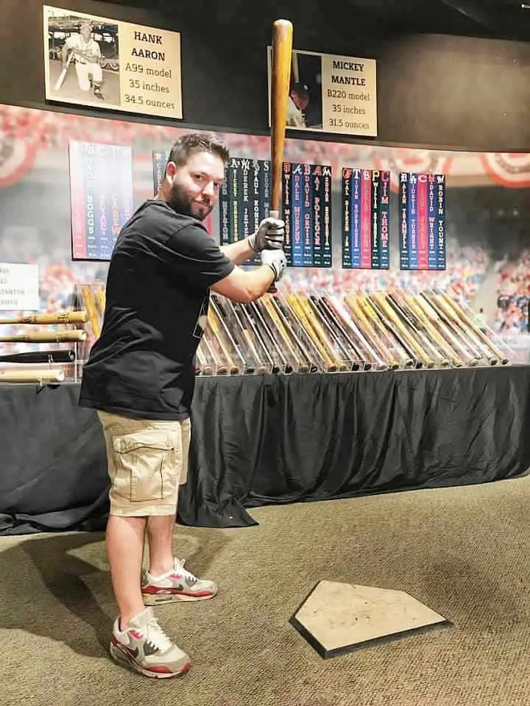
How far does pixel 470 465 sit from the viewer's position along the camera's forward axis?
3613mm

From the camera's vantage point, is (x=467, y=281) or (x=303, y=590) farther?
(x=467, y=281)

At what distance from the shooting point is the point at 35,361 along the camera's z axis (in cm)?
304

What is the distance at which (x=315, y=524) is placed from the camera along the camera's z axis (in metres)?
2.93

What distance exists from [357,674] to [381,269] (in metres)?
2.72

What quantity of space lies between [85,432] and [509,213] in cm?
303

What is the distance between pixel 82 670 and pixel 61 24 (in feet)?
10.1

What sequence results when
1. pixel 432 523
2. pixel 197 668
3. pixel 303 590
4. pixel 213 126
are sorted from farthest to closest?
pixel 213 126 > pixel 432 523 > pixel 303 590 > pixel 197 668

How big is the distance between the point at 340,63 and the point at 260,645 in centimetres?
334

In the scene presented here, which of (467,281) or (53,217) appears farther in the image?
(467,281)

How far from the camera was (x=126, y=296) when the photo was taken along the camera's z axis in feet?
6.07

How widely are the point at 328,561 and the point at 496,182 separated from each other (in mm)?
2877

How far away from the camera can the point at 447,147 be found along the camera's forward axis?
4.09 m

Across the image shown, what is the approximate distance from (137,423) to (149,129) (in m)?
2.24

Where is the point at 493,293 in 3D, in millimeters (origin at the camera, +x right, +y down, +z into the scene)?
(1502, -389, 4180)

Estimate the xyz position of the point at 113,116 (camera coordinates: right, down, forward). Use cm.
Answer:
(-82, -128, 345)

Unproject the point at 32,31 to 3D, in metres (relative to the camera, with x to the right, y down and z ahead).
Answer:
(-1.20, -1.66, 3.28)

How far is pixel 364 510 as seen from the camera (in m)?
3.14

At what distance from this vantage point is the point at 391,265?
4.01 metres

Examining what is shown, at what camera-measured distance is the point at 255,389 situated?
3.15m

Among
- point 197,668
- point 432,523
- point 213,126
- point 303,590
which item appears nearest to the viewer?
point 197,668

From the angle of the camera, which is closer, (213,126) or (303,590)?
(303,590)

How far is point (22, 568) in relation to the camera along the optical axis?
2.45 m
